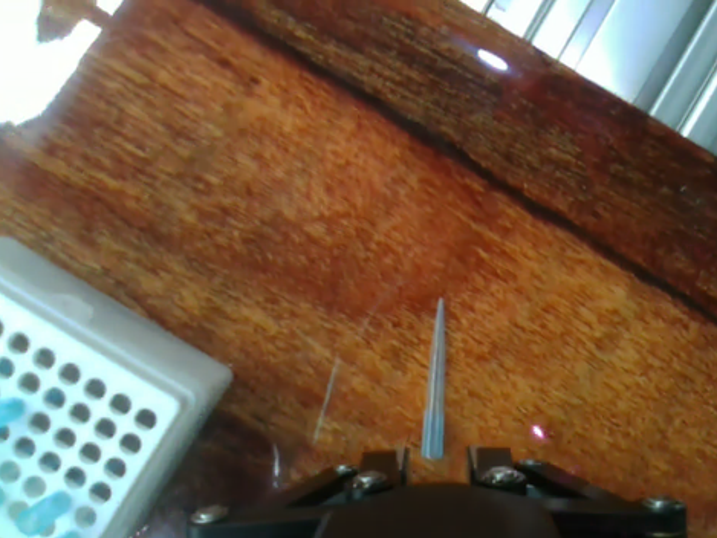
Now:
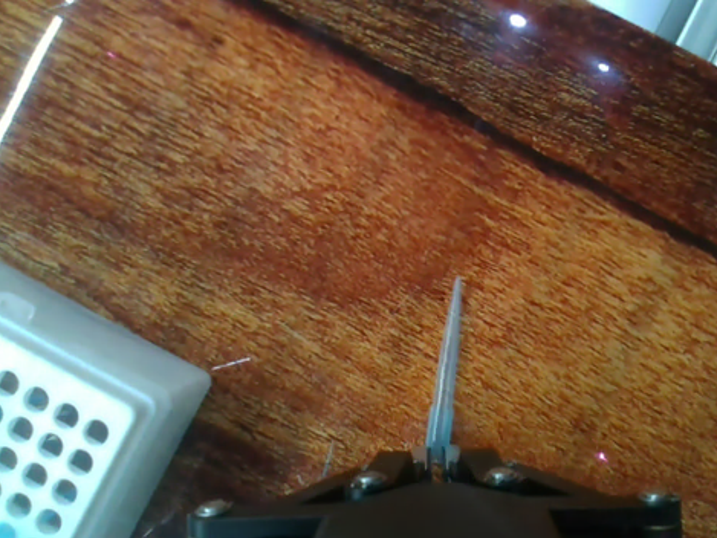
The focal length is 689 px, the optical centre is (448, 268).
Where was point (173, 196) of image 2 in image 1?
[207, 213]
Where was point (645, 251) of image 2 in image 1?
[614, 287]
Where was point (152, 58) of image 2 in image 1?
[194, 92]
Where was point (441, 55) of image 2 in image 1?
[449, 108]
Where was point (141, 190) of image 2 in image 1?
[178, 206]
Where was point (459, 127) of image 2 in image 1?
[461, 171]
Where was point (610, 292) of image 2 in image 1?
[582, 320]
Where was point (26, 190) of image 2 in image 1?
[75, 199]
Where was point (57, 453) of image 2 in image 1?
[110, 434]
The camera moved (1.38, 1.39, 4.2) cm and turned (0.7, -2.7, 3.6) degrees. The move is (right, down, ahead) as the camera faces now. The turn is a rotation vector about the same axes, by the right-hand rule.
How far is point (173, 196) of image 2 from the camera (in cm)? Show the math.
Same point in image 1: (207, 213)
Lens distortion: small
Corrected for the turn = (207, 213) rotated by (-0.7, 2.7, -3.6) degrees = (240, 236)
Shift in x = 240 - 173 = 67 px
Pixels from centre = 240 - 448 = -208 px
Depth = (focal length · move right - pixels from centre · move ahead) / shift = (689 · 1.38 - (-208) · 4.2) / 67 = (950.82 - (-873.6)) / 67 = 1824.42 / 67 = 27.2 cm
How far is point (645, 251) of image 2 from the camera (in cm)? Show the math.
Same point in image 1: (614, 287)
Lens distortion: small
Corrected for the turn = (614, 287) rotated by (-0.7, 2.7, -3.6) degrees = (650, 284)
Shift in y = 284 - 251 = 33 px
Pixels from centre = 284 - 268 = 16 px
Depth = (focal length · move down - pixels from centre · move ahead) / shift = (689 · 1.39 - 16 · 4.2) / 33 = (957.71 - 67.2) / 33 = 890.51 / 33 = 27.0 cm
